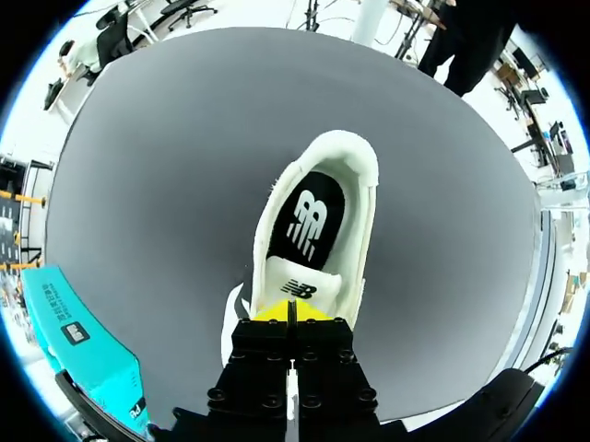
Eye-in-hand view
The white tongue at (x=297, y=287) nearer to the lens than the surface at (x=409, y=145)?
Yep
